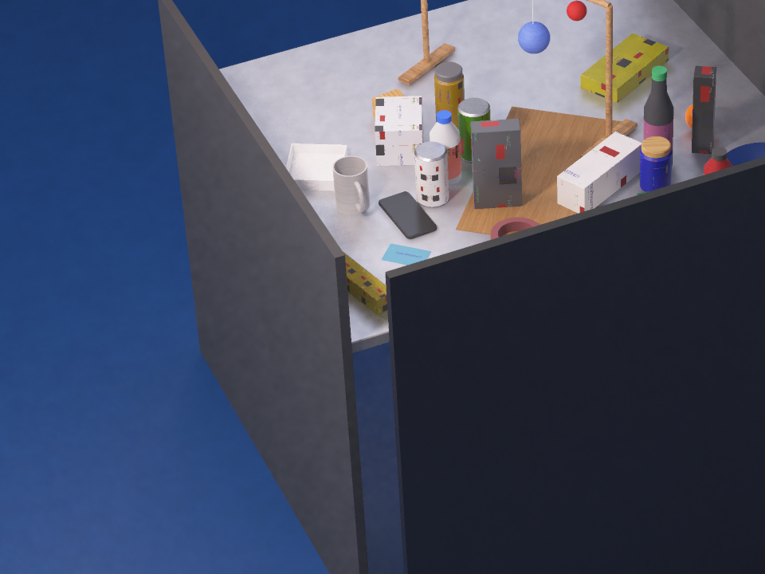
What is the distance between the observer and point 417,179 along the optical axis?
5468mm

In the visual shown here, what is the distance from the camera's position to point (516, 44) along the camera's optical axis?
233.65 inches

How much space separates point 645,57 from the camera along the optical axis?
5.810m

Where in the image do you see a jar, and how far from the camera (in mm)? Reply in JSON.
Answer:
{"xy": [449, 88], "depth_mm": 5622}

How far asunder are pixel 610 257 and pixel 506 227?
19.58 inches

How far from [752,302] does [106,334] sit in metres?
1.868

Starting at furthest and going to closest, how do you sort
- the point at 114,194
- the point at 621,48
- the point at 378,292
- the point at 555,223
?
the point at 114,194, the point at 621,48, the point at 378,292, the point at 555,223

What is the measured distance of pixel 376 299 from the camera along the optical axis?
205.51 inches

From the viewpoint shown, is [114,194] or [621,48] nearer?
[621,48]

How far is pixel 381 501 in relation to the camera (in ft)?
19.542

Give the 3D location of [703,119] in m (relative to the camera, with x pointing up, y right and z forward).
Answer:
(0.340, 0.651, 5.538)

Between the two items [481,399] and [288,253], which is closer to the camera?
[481,399]

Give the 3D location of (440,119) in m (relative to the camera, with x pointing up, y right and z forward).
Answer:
(0.335, 0.116, 5.470)

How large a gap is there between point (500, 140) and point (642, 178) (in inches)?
12.44

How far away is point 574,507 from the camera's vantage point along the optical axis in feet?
17.377

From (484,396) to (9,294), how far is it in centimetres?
191.0

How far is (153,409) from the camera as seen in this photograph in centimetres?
623.0

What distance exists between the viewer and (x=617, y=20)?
598.7cm

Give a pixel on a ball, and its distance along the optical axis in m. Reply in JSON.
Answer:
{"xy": [534, 37], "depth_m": 5.580}
